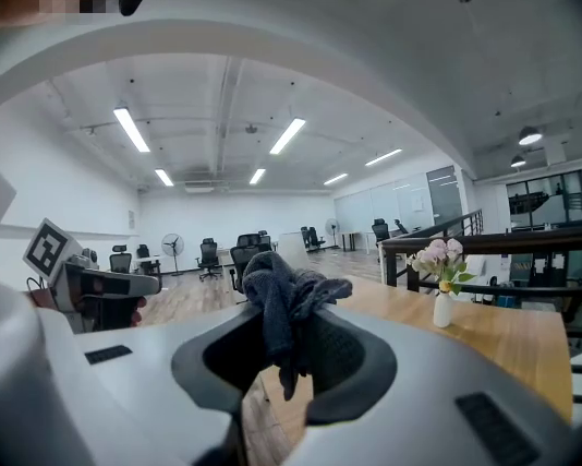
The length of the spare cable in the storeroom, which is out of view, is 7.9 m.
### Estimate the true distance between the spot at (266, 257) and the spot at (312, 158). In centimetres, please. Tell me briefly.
Straight line: 553 cm.

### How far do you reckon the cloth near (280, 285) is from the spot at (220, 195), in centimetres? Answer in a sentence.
My estimate is 563 cm.

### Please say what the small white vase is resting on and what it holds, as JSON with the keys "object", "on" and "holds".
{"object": "white vase", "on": "wooden table", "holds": "flowers"}

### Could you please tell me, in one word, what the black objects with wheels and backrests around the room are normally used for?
Sitting

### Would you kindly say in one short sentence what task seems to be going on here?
A gripper seems to be picking up or moving a dark cloth.

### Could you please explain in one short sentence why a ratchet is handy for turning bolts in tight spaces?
A ratchet lets you swing the handle back and forth to turn the bolt without lifting the tool off it.

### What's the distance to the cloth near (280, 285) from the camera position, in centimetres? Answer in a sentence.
Its depth is about 10 cm.

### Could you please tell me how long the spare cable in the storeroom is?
It is 7.9 m long.

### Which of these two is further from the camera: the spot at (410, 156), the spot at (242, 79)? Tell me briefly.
The spot at (410, 156).

